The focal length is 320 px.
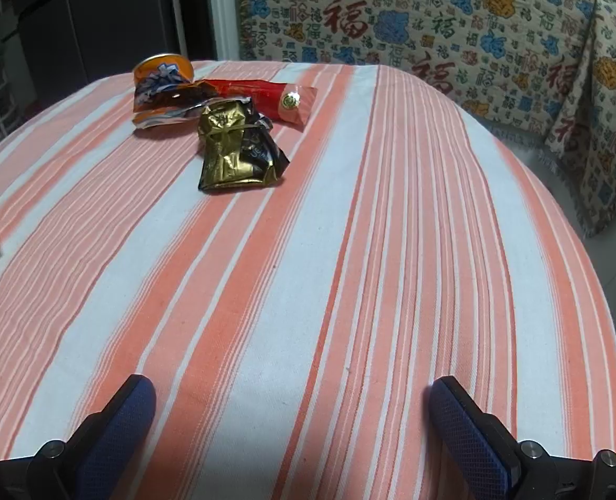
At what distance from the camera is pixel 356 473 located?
8.2 cm

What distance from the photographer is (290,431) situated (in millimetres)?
92

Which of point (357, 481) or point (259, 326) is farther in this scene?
point (259, 326)

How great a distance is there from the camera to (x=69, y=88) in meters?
0.92

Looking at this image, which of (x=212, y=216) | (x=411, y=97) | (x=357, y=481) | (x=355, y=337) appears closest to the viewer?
(x=357, y=481)

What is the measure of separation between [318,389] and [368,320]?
0.110 ft

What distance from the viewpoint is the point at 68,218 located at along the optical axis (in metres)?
0.16

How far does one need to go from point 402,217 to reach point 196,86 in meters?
0.18

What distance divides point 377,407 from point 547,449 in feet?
0.24

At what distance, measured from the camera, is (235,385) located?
0.10 metres

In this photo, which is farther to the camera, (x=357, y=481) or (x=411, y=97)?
(x=411, y=97)

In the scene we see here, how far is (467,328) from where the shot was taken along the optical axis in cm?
11.5

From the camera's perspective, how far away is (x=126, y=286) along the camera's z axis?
0.13m

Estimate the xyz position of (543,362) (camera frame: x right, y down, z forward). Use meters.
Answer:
(0.100, 0.043, 0.102)

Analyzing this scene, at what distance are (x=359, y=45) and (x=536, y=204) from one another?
76.0 cm

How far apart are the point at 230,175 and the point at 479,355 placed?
149mm

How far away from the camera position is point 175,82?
208mm

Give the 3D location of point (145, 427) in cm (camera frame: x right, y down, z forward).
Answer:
(-5.4, 5.8, 8.6)

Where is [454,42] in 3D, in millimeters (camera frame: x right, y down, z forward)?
(377, -544, 639)

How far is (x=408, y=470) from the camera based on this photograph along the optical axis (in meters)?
0.08

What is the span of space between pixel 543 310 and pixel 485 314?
0.04 meters

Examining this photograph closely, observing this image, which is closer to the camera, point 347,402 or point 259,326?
point 347,402

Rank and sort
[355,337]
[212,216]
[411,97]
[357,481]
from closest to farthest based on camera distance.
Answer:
[357,481], [355,337], [212,216], [411,97]
